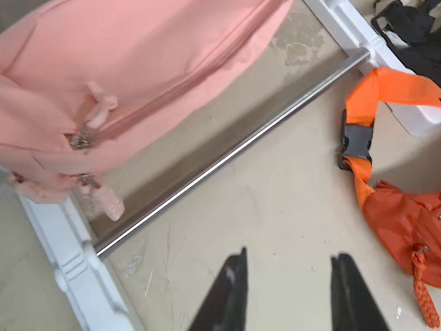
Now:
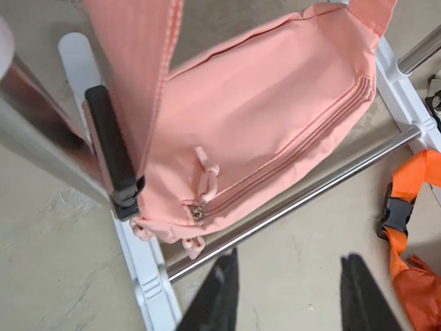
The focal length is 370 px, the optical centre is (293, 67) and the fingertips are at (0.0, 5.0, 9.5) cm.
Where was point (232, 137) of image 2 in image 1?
[136, 67]
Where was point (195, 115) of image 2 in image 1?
[86, 50]
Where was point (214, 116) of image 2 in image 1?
[113, 49]
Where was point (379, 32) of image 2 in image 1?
out of view
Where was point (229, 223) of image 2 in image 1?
[135, 155]
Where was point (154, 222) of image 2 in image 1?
[5, 149]
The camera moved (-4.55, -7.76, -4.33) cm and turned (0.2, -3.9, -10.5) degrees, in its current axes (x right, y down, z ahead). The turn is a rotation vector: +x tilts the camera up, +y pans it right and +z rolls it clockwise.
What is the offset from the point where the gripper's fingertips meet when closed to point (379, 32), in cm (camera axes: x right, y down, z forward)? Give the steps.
Same point in image 1: out of view, so can't triangulate
Depth by eye ≈ 31.3 cm
Right of the camera ≈ 7.3 cm
Down from the camera ≈ -2.8 cm
Offset = (right, down, depth) - fingertips = (7.3, -2.8, 31.3) - (0.0, 5.0, 9.5) = (7.3, -7.8, 21.8) cm
Between the fingers? no
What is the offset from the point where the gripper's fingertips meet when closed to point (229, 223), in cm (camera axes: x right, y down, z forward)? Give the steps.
Same point in image 1: (135, 155)
Lens distortion: small
Without the rotation = (135, 155) rotated by (-0.2, 3.9, 10.5) degrees = (151, 127)
Parallax in y = 127 - 223 = -96 px
Pixels from centre = 127 - 67 = 60 px
Depth = (focal length * move down - pixels from centre * move ahead) / parallax = (370 * (-7.76) - 60 * (-4.33)) / (-96) = (-2871.2 - (-259.8)) / (-96) = -2611.4 / (-96) = 27.2 cm
Right of the camera ≈ -4.6 cm
Down from the camera ≈ 10.7 cm
Offset = (right, down, depth) - fingertips = (-4.6, 10.7, 27.2) - (0.0, 5.0, 9.5) = (-4.6, 5.7, 17.7) cm
Between the fingers? no
